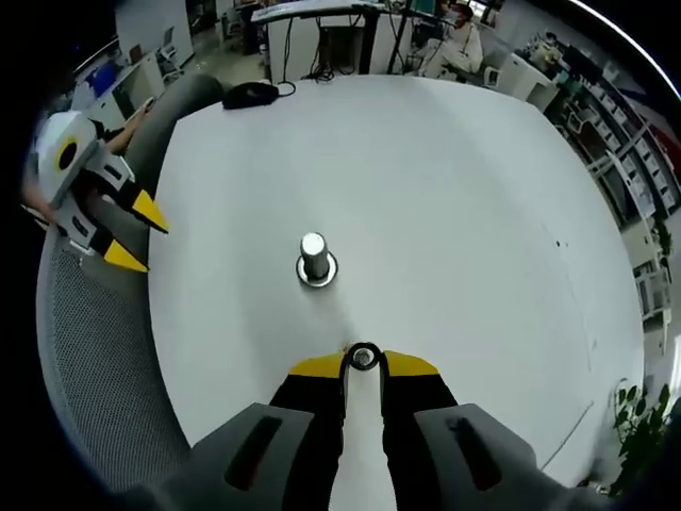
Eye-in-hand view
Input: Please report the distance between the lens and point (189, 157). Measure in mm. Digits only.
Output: 258
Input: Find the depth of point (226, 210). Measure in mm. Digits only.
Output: 229
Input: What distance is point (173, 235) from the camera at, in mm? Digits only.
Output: 210
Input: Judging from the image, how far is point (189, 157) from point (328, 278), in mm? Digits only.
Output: 299
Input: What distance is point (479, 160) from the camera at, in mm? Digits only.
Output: 307
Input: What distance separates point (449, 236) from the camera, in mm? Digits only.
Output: 244
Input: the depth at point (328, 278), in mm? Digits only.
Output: 197
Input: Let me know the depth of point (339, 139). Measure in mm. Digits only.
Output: 285
